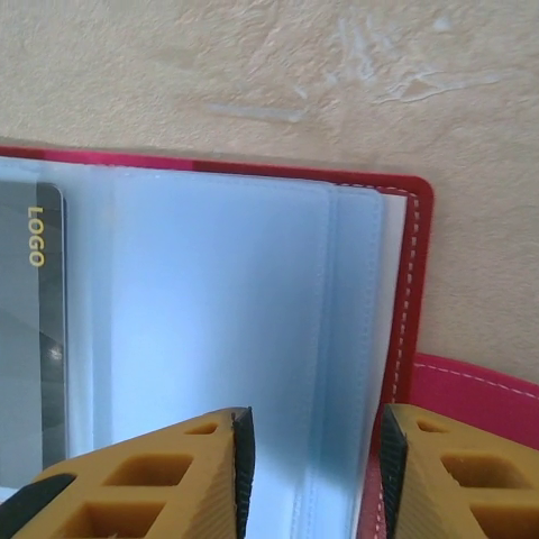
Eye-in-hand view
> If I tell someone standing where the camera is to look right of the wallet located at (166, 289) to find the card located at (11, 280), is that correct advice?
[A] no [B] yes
A
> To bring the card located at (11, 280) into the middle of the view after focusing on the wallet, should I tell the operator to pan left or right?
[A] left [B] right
A
